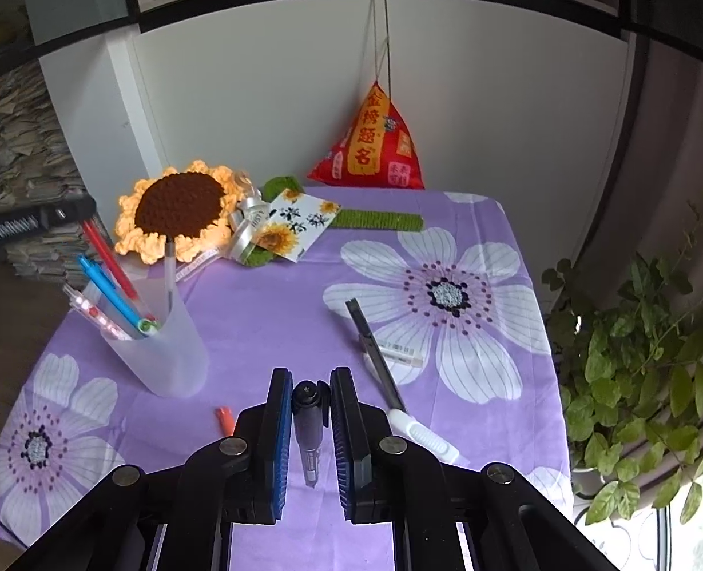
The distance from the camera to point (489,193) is 73.8 centimeters.
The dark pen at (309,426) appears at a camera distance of 11.6 centimeters.
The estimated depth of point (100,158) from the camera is 64.9 centimeters.
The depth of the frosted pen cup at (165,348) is 24.4 centimeters.
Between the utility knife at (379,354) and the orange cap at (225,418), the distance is 14.6 centimeters.
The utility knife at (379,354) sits 30.9 centimeters from the camera.
